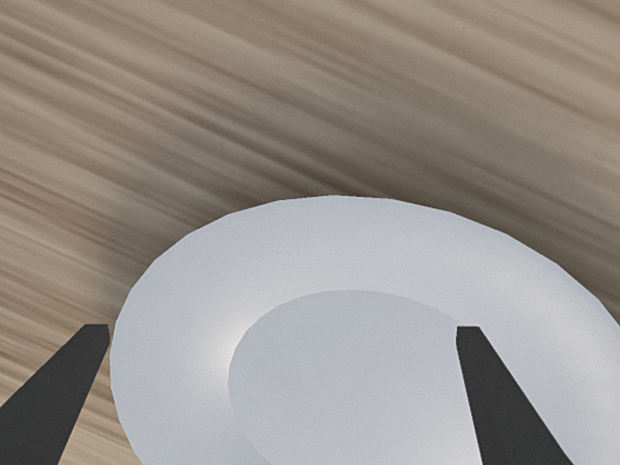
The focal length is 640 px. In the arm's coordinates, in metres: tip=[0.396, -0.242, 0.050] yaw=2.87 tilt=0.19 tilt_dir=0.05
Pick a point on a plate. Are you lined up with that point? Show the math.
Plate: pixel (362, 342)
Spot straight below the gripper: (332, 208)
Offset right in the picture ~ 0.008 m
Offset up in the picture ~ -0.058 m
Picture right, in the arm's axes = (cos(yaw), sin(yaw)) = (cos(2.87), sin(2.87)) = (-0.963, 0.268)
Picture up, in the arm's axes = (-sin(yaw), cos(yaw)) = (-0.268, -0.963)
Move = offset right * picture right + offset up * picture up = 0.008 * (-0.963, 0.268) + (-0.058) * (-0.268, -0.963) = (0.008, 0.058) m
New position = tip + move = (0.396, -0.242) + (0.008, 0.058) = (0.404, -0.184) m
Length of the move = sqrt(0.008**2 + 0.058**2) = 0.059 m
Lined up (within 0.02 m)? 0.059 >= 0.02, so no
